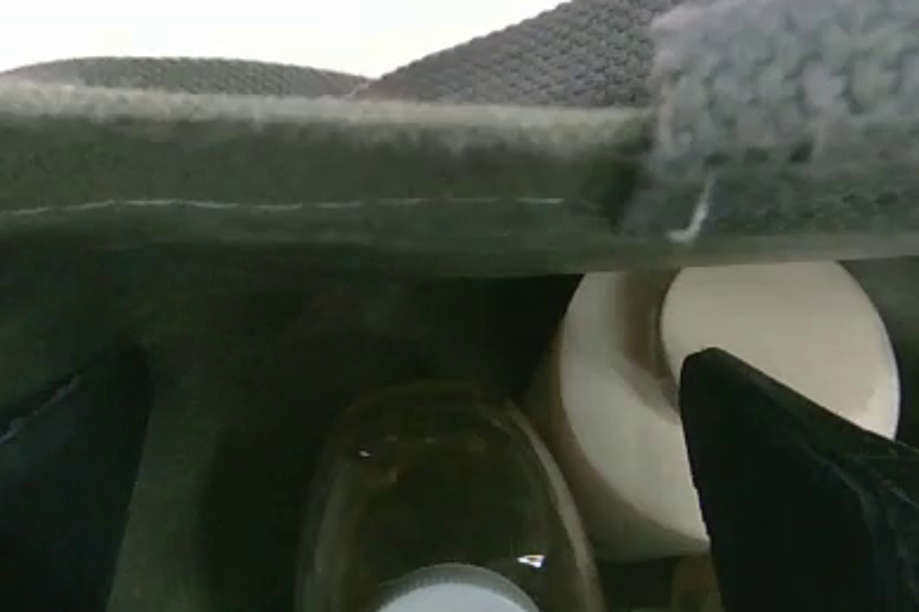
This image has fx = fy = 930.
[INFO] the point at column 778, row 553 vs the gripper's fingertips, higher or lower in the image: lower
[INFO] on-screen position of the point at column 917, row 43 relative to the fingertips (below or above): above
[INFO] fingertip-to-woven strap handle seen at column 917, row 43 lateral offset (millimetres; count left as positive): -37
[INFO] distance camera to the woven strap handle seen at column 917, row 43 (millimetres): 68
